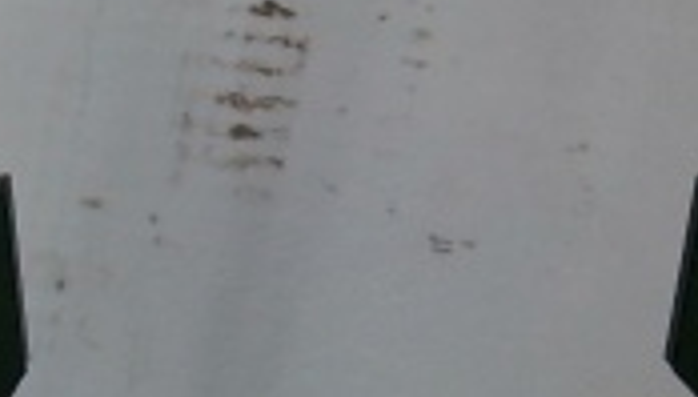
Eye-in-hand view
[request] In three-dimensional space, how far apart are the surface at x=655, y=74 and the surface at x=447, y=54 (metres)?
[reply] Roughly 0.073 m.
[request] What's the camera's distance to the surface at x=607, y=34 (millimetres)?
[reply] Roughly 317 mm.
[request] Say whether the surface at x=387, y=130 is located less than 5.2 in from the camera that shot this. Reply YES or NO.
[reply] NO.
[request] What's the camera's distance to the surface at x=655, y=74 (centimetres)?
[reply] Roughly 31.7 cm.
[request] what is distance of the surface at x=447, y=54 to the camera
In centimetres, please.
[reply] Roughly 31.6 cm.
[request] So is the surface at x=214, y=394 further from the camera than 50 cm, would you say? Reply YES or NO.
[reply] NO.
